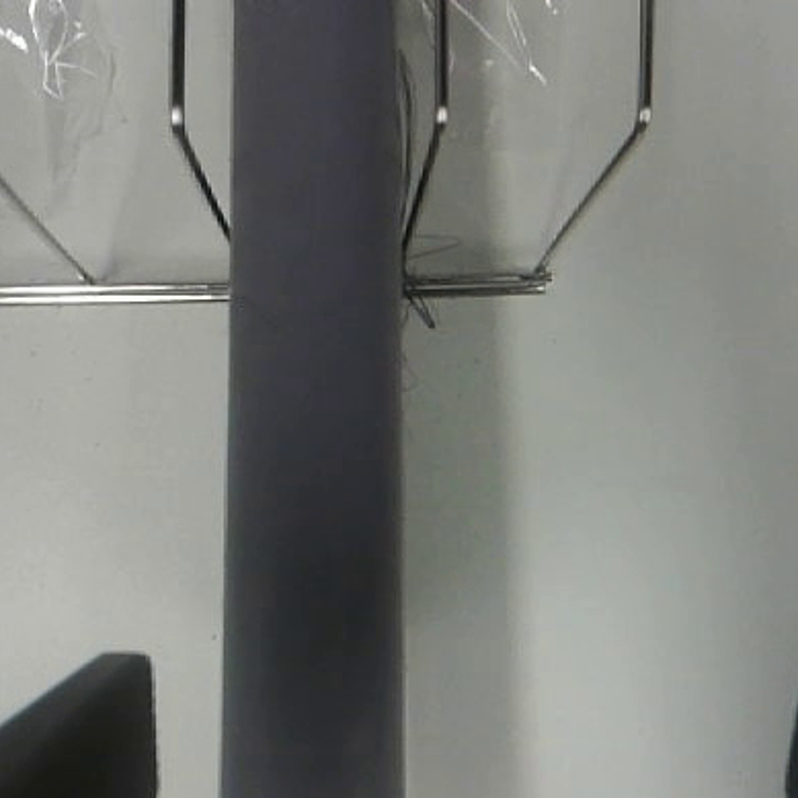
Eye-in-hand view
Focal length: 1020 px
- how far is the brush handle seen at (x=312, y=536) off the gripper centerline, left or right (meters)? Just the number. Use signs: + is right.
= -0.024
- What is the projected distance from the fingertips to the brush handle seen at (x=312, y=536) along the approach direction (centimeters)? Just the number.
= 3.8
